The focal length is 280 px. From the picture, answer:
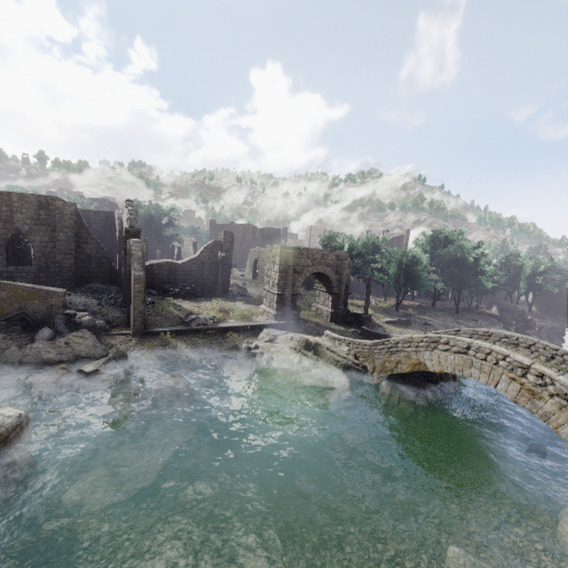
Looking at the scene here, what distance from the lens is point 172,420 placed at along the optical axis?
483 inches

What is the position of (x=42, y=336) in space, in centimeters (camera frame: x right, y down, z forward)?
(-1240, 271, 1456)

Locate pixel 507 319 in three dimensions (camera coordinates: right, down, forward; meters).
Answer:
(35.83, 5.63, 45.59)

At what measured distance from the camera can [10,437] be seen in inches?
324

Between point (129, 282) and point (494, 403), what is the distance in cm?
2432

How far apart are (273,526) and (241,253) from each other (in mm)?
68744

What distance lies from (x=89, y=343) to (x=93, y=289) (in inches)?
433

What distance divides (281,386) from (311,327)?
26.8 ft

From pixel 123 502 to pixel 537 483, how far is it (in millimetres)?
15011

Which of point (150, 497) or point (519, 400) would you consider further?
point (519, 400)

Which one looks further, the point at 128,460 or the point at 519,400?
the point at 519,400

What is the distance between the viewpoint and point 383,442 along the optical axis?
42.3ft

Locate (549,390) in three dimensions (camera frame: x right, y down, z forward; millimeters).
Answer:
(9557, 3813, 10211)

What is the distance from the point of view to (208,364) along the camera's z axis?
54.4ft

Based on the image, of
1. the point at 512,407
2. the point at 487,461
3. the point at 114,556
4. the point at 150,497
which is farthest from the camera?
the point at 512,407

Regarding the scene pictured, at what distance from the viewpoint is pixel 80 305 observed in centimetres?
1931

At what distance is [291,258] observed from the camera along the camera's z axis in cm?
2278

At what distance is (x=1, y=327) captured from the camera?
14.6 meters

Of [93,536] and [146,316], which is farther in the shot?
[146,316]

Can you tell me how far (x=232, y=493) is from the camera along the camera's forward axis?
9.57 meters

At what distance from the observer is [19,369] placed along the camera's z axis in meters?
12.8

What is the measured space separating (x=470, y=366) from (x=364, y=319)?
12.9 metres

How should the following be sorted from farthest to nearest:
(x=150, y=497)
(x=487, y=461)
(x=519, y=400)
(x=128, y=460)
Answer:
(x=487, y=461)
(x=519, y=400)
(x=128, y=460)
(x=150, y=497)
